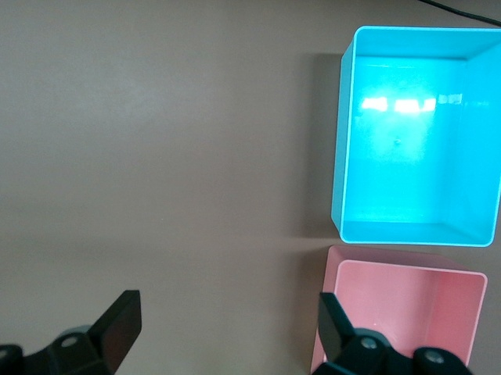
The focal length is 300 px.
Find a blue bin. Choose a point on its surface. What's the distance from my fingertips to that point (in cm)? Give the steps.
Where the fingertips would meet: at (232, 298), depth ≈ 16.4 cm
Blue bin: at (418, 168), depth ≈ 55.0 cm
Ahead = object depth - fingertip depth = 55.0 - 16.4 = 38.6 cm
Right of the fingertips ≈ 31.4 cm
Down from the fingertips ≈ -9.7 cm
Distance = √(ahead² + right² + down²) = √(38.6² + 31.4² + (-9.7)²) = 50.7 cm
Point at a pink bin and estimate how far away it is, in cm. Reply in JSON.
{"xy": [419, 298], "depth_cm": 58.1}
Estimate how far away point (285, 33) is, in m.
0.518
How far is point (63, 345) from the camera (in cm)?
10.3
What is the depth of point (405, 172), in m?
0.551
